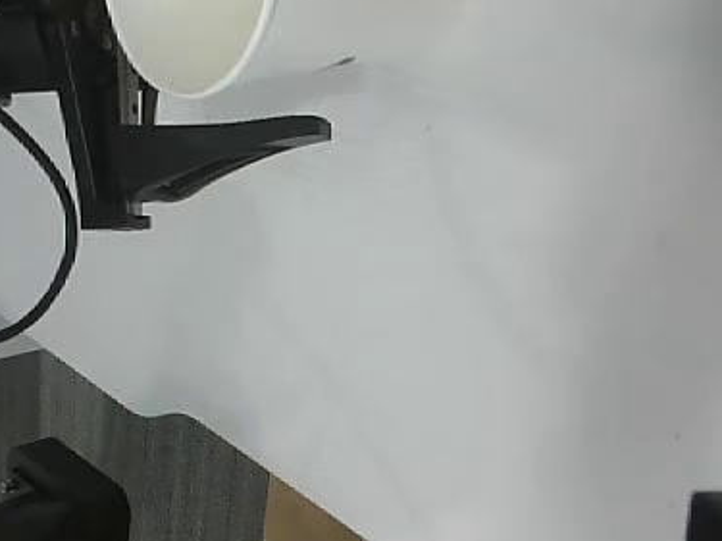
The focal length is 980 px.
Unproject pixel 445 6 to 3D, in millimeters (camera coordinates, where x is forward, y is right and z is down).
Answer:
(365, 31, -96)

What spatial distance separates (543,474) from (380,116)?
15.8 cm

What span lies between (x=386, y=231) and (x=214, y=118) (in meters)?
0.113

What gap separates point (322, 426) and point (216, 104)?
0.159 meters

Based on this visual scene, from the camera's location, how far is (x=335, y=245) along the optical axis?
43.1cm

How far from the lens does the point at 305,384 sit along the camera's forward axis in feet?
1.486

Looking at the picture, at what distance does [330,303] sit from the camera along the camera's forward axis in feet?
1.433

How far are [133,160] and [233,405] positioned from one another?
21.8 cm

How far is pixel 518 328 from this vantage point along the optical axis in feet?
1.236

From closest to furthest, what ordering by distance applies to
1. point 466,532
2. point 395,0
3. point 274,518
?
point 395,0 → point 466,532 → point 274,518

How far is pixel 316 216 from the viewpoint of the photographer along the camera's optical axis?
43.6cm

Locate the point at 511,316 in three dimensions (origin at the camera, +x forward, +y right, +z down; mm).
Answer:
(379, 58, 18)

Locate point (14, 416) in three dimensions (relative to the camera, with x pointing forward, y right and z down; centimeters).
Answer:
(222.3, -78.0, 33.0)

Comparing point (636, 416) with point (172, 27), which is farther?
point (636, 416)

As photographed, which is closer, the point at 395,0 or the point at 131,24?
the point at 131,24

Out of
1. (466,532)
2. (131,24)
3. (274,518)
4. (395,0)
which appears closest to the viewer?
(131,24)

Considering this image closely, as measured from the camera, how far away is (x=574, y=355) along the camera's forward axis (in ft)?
1.192

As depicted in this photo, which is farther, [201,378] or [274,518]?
[274,518]

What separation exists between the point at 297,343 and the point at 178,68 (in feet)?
0.640

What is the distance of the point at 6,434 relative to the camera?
2255 millimetres

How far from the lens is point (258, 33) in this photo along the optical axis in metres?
0.263

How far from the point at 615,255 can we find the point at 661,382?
0.155 ft

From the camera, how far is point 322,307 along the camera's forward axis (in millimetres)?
441
